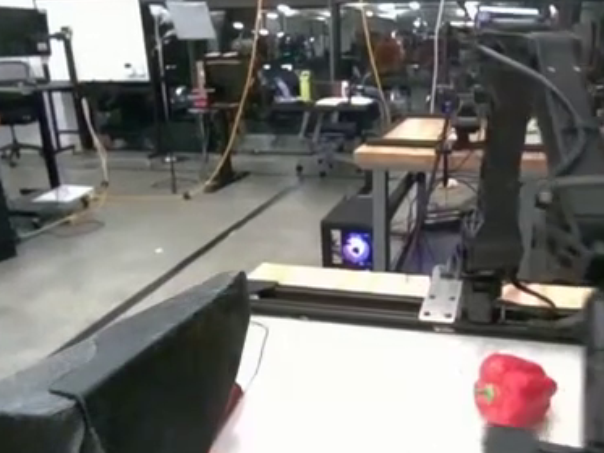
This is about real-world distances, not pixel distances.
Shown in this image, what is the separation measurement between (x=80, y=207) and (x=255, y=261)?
1.612 metres

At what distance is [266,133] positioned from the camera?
488.0 cm

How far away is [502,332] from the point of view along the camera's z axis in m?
0.676

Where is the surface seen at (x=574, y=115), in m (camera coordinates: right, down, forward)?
(0.226, -0.093, 0.404)

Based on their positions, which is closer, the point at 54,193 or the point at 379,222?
the point at 379,222

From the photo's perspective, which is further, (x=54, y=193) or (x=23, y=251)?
(x=54, y=193)

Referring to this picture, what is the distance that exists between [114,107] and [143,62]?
2.455ft

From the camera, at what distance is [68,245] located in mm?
3470

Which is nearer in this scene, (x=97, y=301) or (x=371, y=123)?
(x=97, y=301)

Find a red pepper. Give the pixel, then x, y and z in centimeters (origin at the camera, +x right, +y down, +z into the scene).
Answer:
(514,389), at (20.9, 16.1, 49.5)

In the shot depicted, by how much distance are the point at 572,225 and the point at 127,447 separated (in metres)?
0.357

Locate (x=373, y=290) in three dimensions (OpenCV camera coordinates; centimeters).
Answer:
(11.4, 10.0, 82.2)

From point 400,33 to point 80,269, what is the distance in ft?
9.879

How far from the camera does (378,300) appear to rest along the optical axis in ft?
2.596

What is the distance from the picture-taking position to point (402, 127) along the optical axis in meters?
2.362

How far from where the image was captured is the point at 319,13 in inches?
174.27

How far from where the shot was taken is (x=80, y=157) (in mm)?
5393

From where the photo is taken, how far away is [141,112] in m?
4.950
